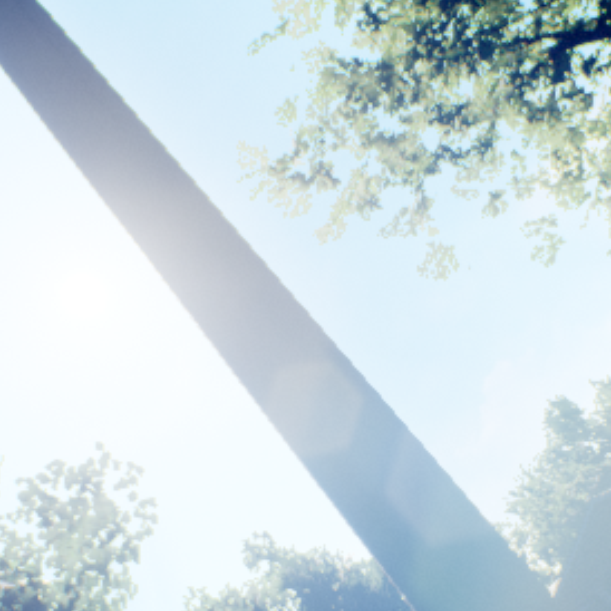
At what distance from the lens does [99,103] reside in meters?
2.00

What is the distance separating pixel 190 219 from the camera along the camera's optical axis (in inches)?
68.0

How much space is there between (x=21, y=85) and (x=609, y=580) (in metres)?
27.6

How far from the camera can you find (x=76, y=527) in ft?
63.1

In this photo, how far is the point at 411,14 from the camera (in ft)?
55.3

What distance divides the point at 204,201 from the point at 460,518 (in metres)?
0.98

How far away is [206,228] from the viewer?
5.53 feet

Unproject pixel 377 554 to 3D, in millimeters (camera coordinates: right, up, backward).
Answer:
(136, -464, -1253)

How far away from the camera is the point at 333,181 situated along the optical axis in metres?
20.5

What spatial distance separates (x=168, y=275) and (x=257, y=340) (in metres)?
0.33

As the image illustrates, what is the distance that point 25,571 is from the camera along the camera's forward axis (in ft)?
65.0

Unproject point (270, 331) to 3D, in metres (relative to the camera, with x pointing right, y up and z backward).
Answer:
(-0.06, -0.07, -1.51)

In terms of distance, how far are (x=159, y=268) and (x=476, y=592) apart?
3.41 feet

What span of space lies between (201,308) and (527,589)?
0.91 m

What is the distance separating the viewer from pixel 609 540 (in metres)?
22.6

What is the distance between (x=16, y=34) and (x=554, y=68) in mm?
20901

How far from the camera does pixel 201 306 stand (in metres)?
1.62

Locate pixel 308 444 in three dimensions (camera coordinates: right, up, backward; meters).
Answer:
(0.01, -0.28, -1.38)
